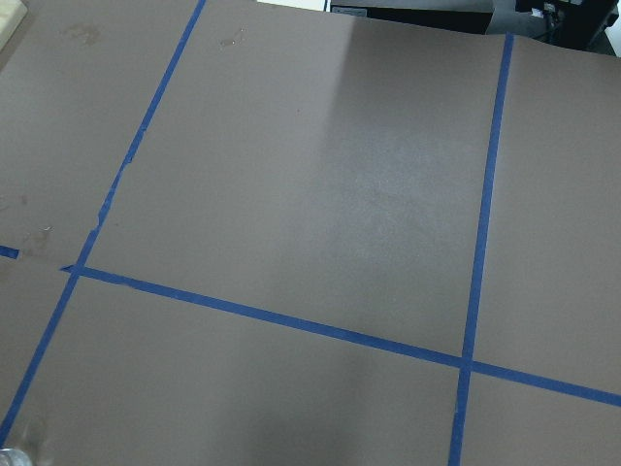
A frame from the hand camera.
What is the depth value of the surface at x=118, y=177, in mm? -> 507 millimetres.
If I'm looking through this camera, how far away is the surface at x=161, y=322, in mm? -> 444 millimetres.
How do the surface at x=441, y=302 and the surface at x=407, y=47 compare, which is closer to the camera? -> The surface at x=441, y=302.
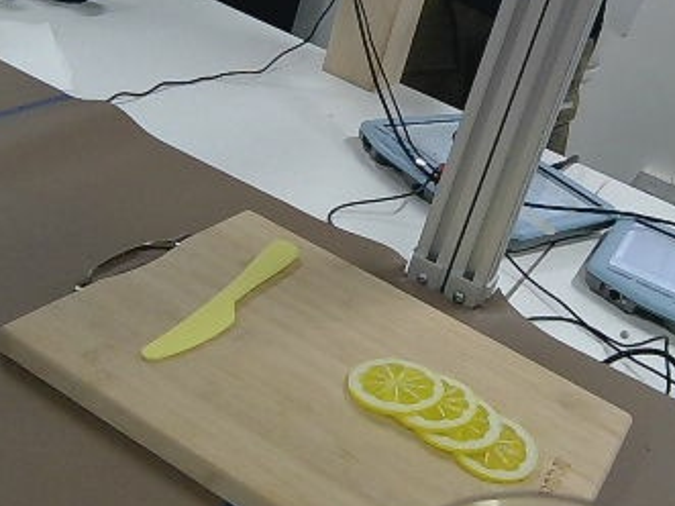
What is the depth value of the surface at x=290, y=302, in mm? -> 650 millimetres.
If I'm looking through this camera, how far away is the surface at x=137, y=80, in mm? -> 1218 millimetres.
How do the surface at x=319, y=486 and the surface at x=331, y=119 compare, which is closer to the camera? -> The surface at x=319, y=486.
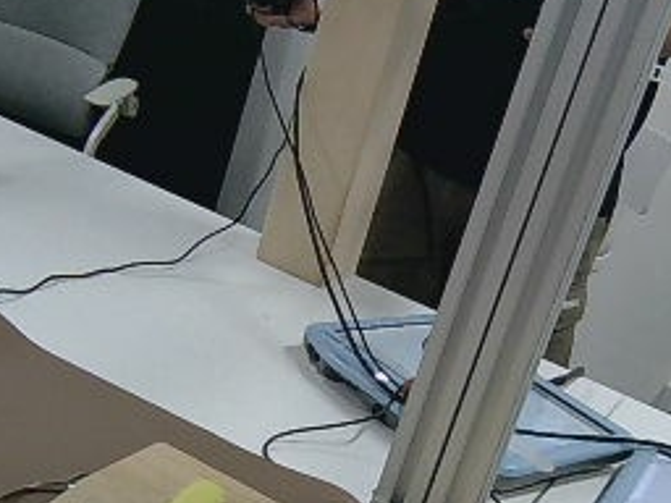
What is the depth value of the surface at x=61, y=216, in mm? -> 1420 millimetres.
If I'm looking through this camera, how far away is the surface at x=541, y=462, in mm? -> 1080 millimetres.
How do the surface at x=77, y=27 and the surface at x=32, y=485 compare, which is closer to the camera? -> The surface at x=32, y=485.
